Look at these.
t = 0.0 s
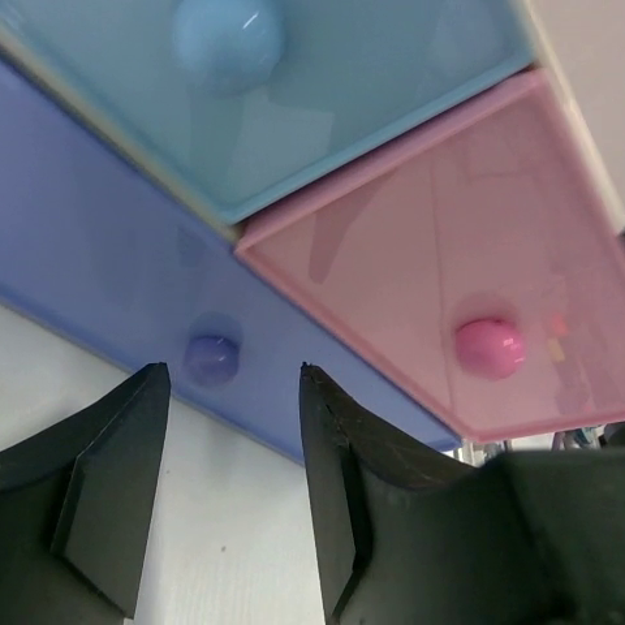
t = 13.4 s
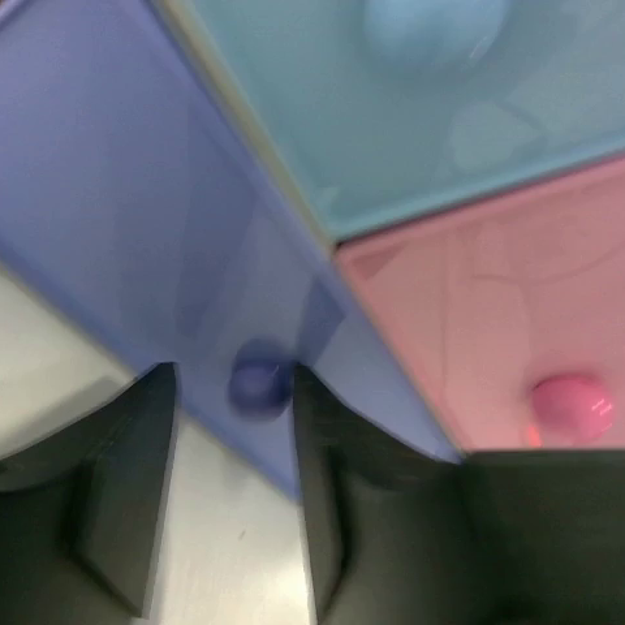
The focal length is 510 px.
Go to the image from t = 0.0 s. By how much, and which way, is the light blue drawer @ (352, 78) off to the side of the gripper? Right: 2.6 cm
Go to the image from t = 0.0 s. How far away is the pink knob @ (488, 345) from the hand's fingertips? 7.5 cm
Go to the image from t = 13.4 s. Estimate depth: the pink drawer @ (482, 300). 14.3 cm
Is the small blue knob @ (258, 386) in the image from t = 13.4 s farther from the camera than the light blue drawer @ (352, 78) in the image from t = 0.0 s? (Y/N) Y
